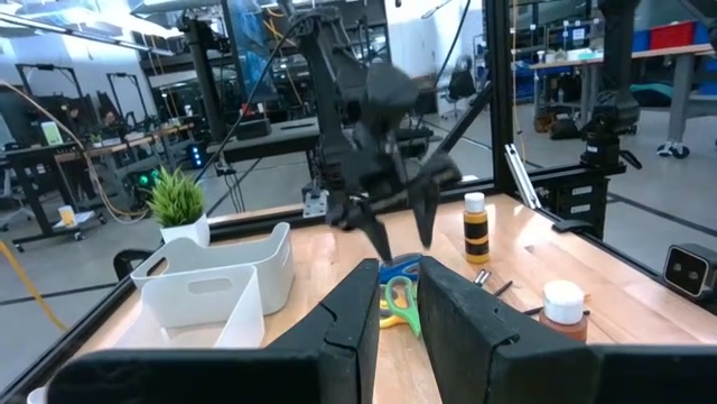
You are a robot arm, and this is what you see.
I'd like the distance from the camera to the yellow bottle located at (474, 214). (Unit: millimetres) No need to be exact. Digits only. 504
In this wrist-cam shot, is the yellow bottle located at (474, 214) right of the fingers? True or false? True
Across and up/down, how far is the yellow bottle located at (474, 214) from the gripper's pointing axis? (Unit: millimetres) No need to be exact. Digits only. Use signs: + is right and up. [145, -128]
